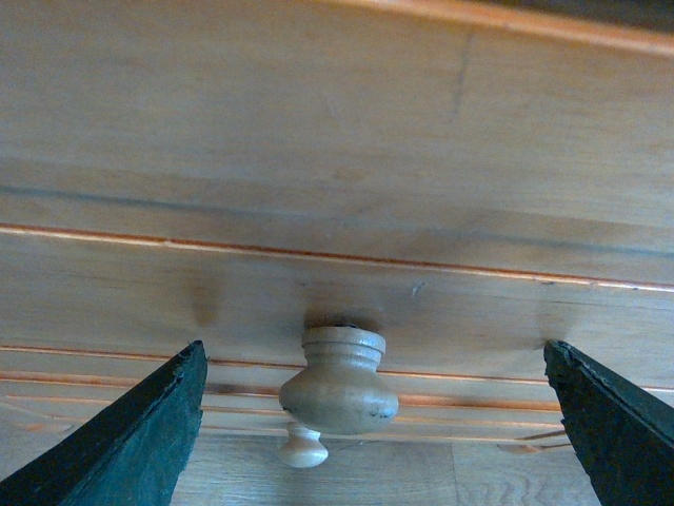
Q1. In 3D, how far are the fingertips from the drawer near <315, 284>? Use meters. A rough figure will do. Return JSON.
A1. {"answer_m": 0.03}

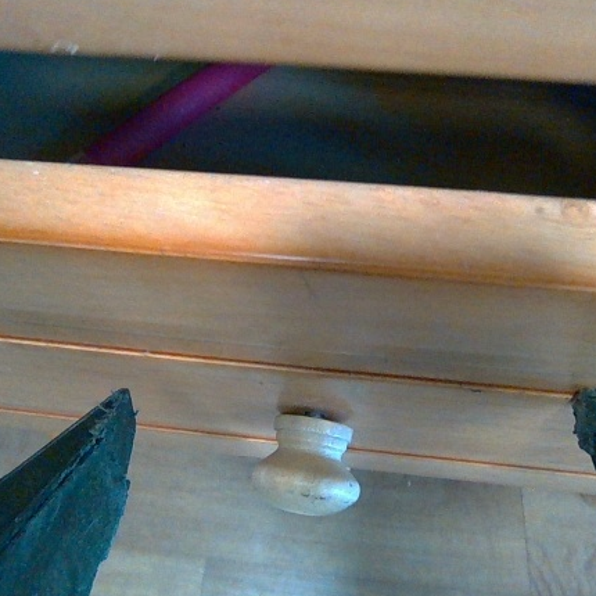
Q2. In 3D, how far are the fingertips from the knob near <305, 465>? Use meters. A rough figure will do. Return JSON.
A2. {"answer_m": 0.02}

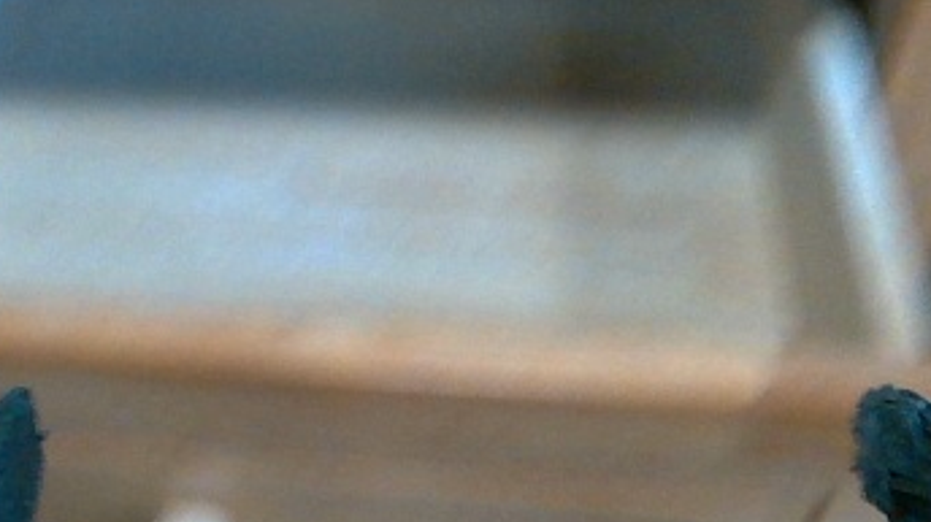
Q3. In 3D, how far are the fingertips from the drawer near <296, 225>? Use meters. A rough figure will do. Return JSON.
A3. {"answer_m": 0.30}

